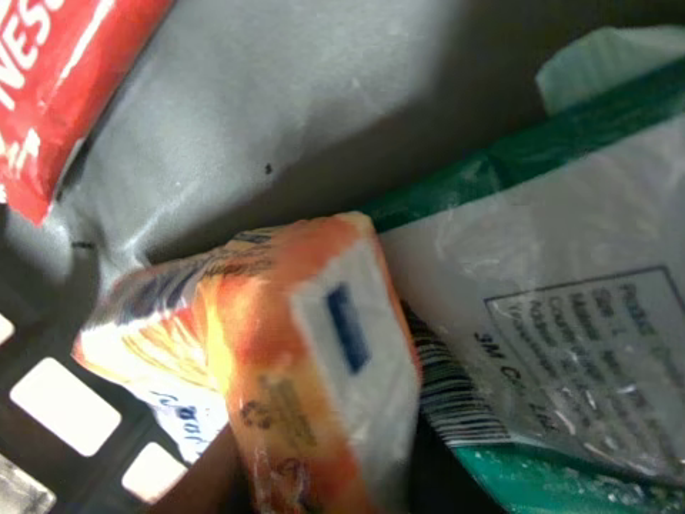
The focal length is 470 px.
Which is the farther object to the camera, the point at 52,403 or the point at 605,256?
the point at 52,403

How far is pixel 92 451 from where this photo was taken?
113 millimetres

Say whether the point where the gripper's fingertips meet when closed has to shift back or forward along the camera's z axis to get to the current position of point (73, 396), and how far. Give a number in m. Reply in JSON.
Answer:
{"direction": "forward", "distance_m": 0.020}

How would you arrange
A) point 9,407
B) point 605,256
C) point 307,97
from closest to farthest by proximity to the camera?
1. point 605,256
2. point 307,97
3. point 9,407

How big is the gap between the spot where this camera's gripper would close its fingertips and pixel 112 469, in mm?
61

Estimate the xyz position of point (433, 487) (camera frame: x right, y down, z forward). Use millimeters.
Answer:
(12, 30, 61)

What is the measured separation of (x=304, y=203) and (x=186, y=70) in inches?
1.26

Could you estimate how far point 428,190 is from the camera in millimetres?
69

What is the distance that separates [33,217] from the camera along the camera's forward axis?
0.103 m

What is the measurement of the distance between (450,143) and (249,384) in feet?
0.159

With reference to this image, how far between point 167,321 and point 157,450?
6.3 cm

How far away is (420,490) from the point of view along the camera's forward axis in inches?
2.48

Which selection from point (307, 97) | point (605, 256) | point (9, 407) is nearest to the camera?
point (605, 256)

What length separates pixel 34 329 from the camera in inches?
4.48

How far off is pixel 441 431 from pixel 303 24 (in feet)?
0.243

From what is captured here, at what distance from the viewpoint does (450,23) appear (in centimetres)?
6.6

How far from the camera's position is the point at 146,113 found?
8.8 centimetres

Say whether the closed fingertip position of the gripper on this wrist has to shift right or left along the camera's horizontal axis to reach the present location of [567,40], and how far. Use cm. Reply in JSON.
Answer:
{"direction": "right", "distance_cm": 3.6}

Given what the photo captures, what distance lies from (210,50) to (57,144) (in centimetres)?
3.7

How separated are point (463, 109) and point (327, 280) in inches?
1.36

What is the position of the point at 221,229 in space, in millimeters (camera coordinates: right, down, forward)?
(-26, -6, 100)

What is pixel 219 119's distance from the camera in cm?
8.5

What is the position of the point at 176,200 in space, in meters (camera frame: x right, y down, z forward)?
(-0.036, -0.012, 0.099)

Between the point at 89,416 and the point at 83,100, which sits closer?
the point at 83,100

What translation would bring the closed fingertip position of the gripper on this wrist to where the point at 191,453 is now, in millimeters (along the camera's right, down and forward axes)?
(-35, 19, 28)

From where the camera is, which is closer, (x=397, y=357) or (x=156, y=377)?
(x=397, y=357)

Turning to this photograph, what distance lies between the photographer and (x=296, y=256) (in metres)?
0.064
